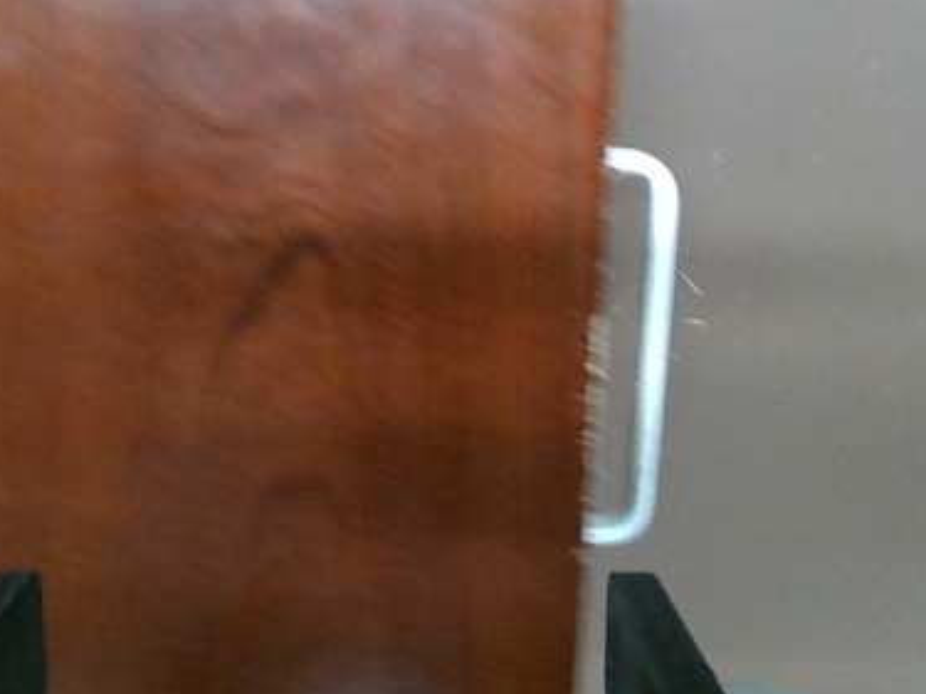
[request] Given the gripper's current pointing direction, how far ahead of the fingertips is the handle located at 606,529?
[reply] In the gripper's forward direction, the gap from the tips to the handle located at 606,529 measures 38.8 centimeters.
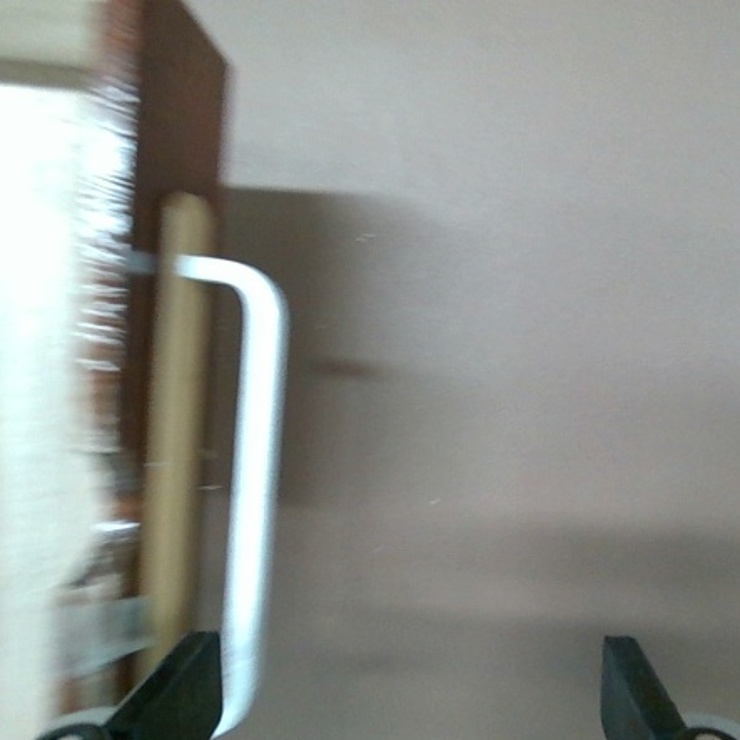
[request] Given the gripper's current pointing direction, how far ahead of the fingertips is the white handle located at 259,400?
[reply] In the gripper's forward direction, the gap from the tips to the white handle located at 259,400 measures 6.1 centimeters.
